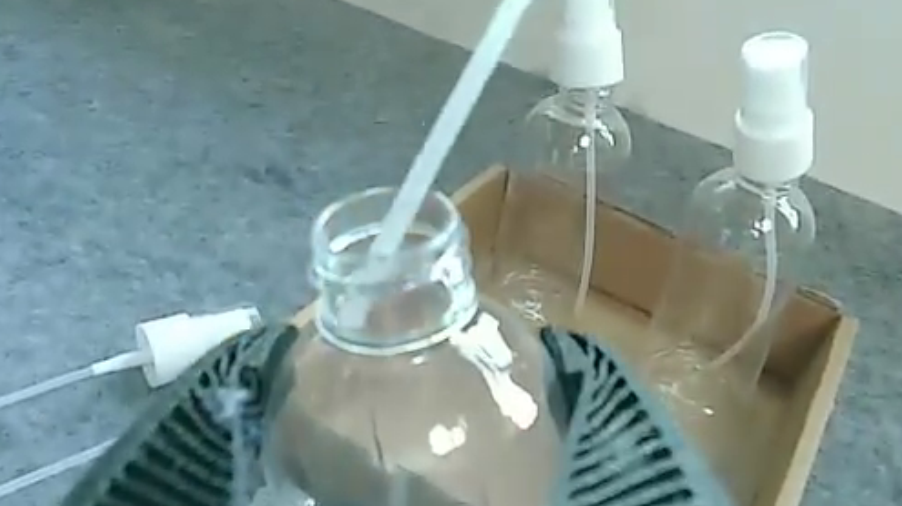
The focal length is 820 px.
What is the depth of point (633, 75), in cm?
49.7
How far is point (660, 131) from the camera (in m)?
0.487
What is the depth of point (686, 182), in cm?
44.2
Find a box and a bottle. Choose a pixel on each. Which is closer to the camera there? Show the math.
Box: at (633, 248), depth ≈ 33.8 cm
Bottle: at (410, 443), depth ≈ 10.0 cm
Comparison: 10.0 < 33.8
Answer: bottle
